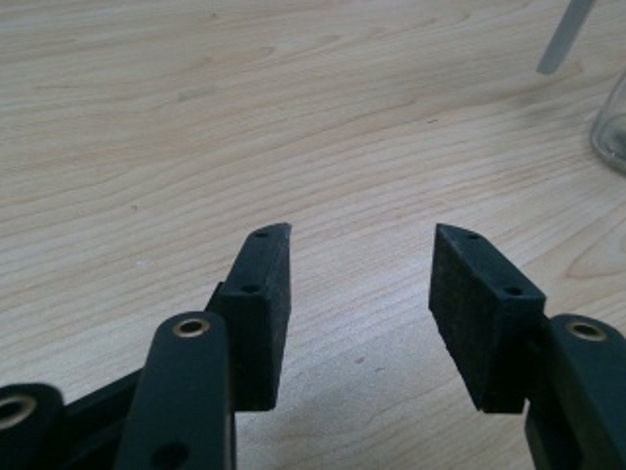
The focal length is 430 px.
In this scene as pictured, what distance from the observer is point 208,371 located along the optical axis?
61mm

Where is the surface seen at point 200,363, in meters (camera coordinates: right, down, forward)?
(-0.016, 0.019, 0.063)

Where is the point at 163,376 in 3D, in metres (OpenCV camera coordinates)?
(-0.021, 0.020, 0.060)

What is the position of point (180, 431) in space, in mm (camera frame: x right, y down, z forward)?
(-16, 23, 51)

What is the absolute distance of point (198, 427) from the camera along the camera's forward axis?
5.1cm

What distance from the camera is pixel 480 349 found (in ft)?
0.266

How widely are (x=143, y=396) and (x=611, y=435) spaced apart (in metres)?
0.058

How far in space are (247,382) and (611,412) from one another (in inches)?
2.31

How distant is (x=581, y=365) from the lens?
0.060m

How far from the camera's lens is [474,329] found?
0.274 feet

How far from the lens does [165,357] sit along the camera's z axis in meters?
0.064

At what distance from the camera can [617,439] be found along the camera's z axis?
0.157ft

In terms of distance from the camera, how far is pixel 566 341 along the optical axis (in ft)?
0.216

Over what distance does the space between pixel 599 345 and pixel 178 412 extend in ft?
0.206

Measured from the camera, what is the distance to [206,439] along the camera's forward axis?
0.050 metres
